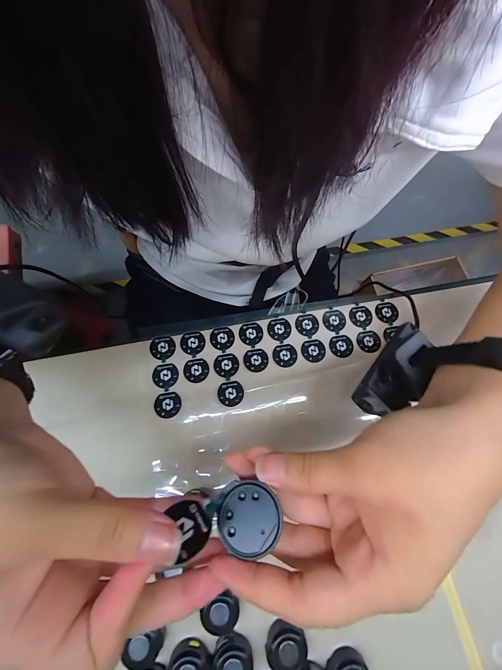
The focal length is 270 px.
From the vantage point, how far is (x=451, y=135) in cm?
13.7

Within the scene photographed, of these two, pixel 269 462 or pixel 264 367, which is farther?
pixel 264 367

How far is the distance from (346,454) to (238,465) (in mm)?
57

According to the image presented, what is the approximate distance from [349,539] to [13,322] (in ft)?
0.57

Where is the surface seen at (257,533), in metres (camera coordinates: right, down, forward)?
(0.003, 0.087, 0.119)

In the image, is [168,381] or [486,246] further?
[486,246]

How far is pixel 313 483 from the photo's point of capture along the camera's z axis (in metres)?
0.12

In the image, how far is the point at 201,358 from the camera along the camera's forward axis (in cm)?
26.5

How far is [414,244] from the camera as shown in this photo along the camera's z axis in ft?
4.16

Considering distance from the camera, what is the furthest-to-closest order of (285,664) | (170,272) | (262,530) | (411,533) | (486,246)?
(486,246) > (170,272) > (285,664) > (262,530) > (411,533)

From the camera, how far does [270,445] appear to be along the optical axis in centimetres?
25.3

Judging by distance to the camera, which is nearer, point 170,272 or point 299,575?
point 299,575

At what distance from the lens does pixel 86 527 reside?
0.306 feet

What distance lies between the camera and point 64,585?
0.10 meters

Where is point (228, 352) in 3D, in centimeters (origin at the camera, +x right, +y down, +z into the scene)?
(-2.2, 1.8, 26.8)

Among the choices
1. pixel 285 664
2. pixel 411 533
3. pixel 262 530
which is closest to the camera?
pixel 411 533

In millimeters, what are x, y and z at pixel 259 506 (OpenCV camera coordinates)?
(4, 78, 124)

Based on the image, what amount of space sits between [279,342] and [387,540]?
0.618 ft

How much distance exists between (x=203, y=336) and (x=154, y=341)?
0.158ft

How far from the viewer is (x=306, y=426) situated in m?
0.26

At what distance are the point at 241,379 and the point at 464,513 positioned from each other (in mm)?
185

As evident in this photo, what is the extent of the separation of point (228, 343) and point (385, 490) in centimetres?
19.0

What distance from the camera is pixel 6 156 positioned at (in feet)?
0.45
